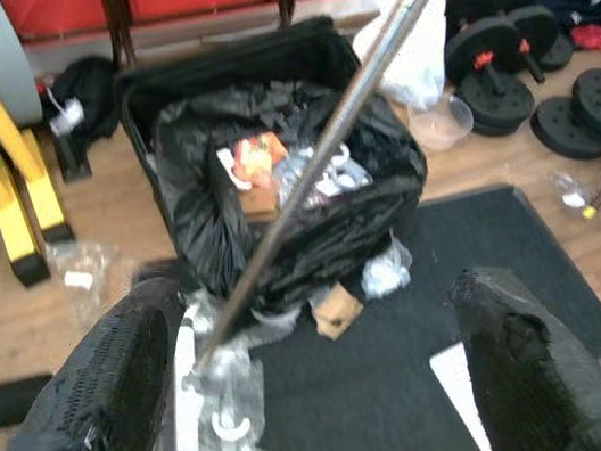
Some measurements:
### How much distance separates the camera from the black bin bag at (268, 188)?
86.8 cm

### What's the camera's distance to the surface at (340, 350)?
85.1 cm

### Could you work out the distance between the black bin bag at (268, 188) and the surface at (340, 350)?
32.8 cm

